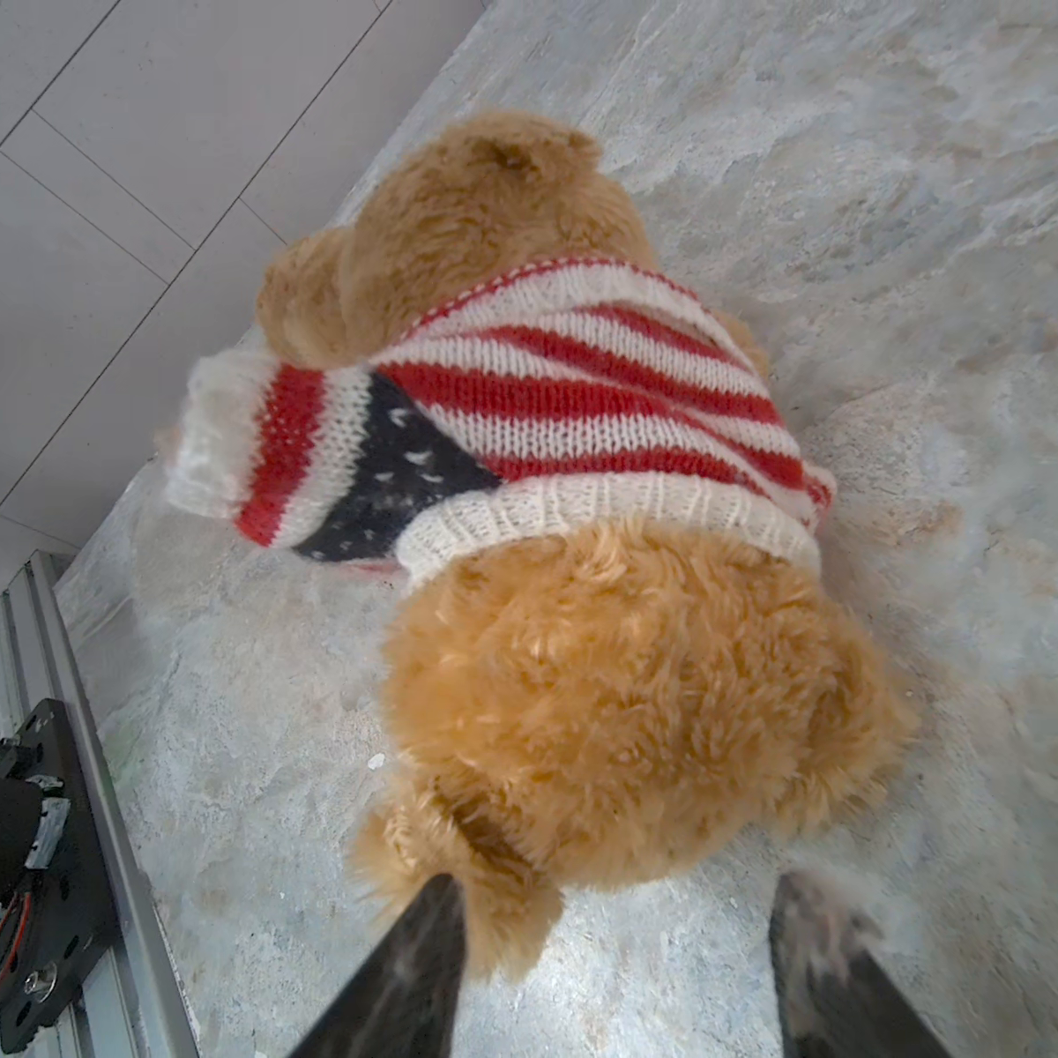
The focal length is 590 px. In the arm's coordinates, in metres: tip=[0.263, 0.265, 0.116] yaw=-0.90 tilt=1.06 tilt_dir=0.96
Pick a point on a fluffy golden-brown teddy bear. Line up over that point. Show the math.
Fluffy golden-brown teddy bear: at (499, 413)
Going straight down, the gripper lands at: (759, 920)
Offset right in the picture ~ -0.014 m
Offset up in the picture ~ 0.087 m
Picture right, in the arm's axes = (cos(yaw), sin(yaw)) = (cos(-0.90), sin(-0.90)) = (0.622, -0.783)
Picture up, in the arm's axes = (-sin(yaw), cos(yaw)) = (0.783, 0.622)
Move = offset right * picture right + offset up * picture up = -0.014 * (0.622, -0.783) + 0.087 * (0.783, 0.622) = (0.059, 0.065) m
New position = tip + move = (0.263, 0.265) + (0.059, 0.065) = (0.322, 0.330) m
Distance to move = sqrt(0.059**2 + 0.065**2) = 0.088 m
Lined up already (within 0.02 m)? 0.088 >= 0.02, so no
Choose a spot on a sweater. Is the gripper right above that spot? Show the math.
Sweater: at (569, 402)
Going straight down, the gripper lands at: (759, 920)
Offset right in the picture ~ -0.001 m
Offset up in the picture ~ 0.092 m
Picture right, in the arm's axes = (cos(yaw), sin(yaw)) = (cos(-0.90), sin(-0.90)) = (0.622, -0.783)
Picture up, in the arm's axes = (-sin(yaw), cos(yaw)) = (0.783, 0.622)
Move = offset right * picture right + offset up * picture up = -0.001 * (0.622, -0.783) + 0.092 * (0.783, 0.622) = (0.071, 0.058) m
New position = tip + move = (0.263, 0.265) + (0.071, 0.058) = (0.334, 0.323) m
Distance to move = sqrt(0.071**2 + 0.058**2) = 0.092 m
Lined up (within 0.02 m)? 0.092 >= 0.02, so no
